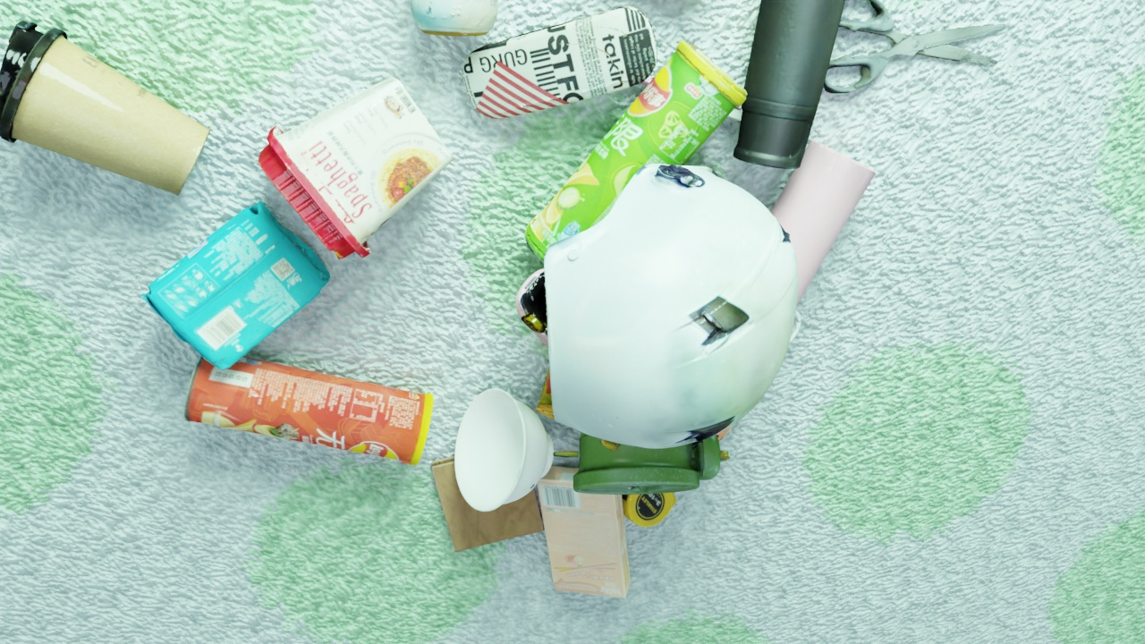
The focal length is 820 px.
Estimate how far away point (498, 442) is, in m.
0.781
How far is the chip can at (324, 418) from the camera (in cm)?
77.3
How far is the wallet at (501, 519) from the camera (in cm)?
87.7
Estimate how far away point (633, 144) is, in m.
0.668
